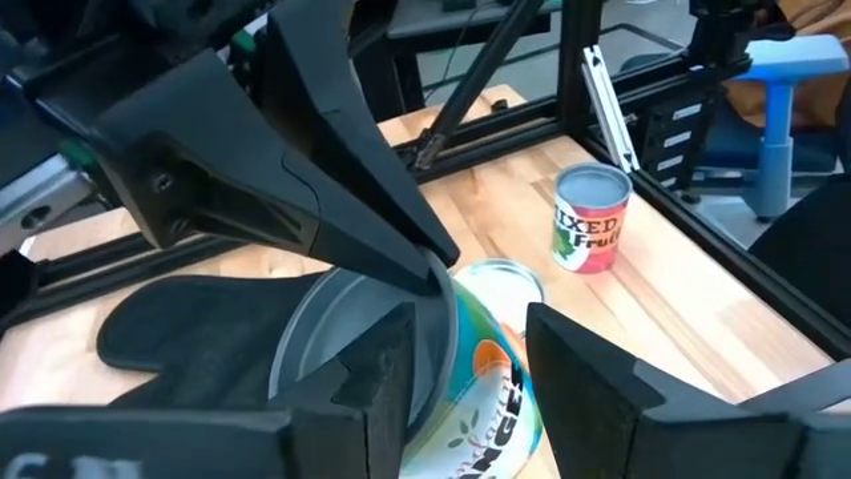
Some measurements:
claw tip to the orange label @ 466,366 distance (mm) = 15
